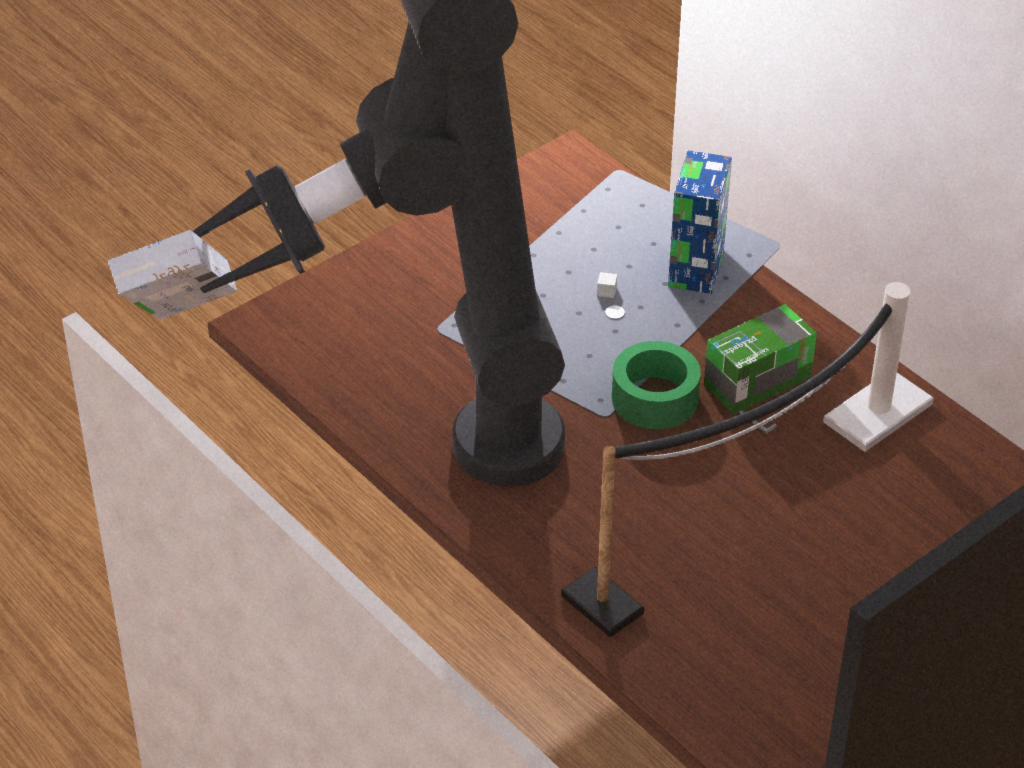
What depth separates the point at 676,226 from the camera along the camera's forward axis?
2972mm

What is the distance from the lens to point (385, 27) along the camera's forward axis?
16.104 feet

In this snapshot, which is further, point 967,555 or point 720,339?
point 720,339

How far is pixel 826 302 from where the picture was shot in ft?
11.082

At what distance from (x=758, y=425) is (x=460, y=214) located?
17.21 inches

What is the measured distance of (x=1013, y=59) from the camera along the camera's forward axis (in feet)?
9.354

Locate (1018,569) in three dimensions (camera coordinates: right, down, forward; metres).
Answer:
(0.496, 0.182, 2.272)

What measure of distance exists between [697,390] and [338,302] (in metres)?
0.498

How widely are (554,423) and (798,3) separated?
71.9 cm

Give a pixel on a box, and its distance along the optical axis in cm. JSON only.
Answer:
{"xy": [170, 275], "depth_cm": 242.0}

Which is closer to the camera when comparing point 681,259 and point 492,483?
point 492,483

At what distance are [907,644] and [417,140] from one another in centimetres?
72.9

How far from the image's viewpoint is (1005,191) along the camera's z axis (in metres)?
2.971

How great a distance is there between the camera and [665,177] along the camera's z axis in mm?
4549

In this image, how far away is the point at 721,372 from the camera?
9.391ft

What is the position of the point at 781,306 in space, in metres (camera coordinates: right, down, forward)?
(0.337, -0.097, 2.905)

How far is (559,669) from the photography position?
144.17 inches
